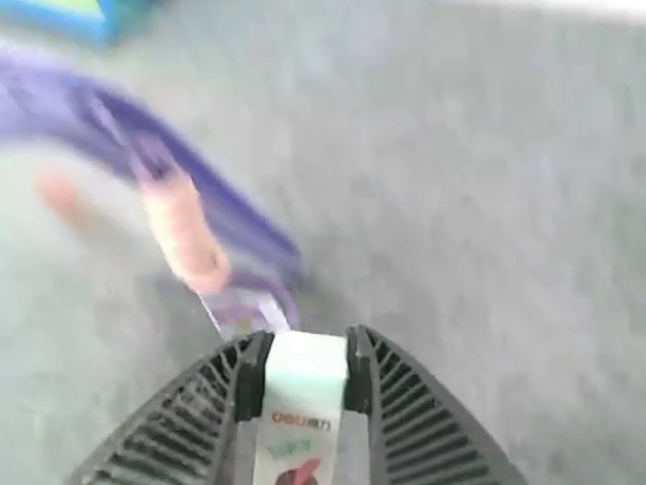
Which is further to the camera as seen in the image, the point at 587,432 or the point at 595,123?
the point at 595,123

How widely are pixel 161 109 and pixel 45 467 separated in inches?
10.39

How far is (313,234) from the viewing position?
13.73 inches

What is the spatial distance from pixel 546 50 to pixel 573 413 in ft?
0.87

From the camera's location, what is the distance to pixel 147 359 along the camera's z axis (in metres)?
0.32

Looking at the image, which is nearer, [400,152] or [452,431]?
[452,431]

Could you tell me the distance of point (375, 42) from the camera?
44.0 centimetres

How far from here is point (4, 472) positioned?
11.88 inches

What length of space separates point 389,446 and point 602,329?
0.760ft

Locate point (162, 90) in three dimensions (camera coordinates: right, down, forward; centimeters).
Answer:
(-12.9, -12.2, 45.3)

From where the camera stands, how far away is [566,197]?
0.33 metres

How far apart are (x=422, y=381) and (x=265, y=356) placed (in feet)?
0.11

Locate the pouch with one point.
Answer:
(45,92)

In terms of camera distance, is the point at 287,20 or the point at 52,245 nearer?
the point at 52,245

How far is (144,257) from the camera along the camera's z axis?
0.36 meters

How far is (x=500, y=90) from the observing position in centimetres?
38.7

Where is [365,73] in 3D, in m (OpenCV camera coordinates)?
(0.033, -0.129, 0.423)

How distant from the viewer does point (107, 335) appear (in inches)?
13.24
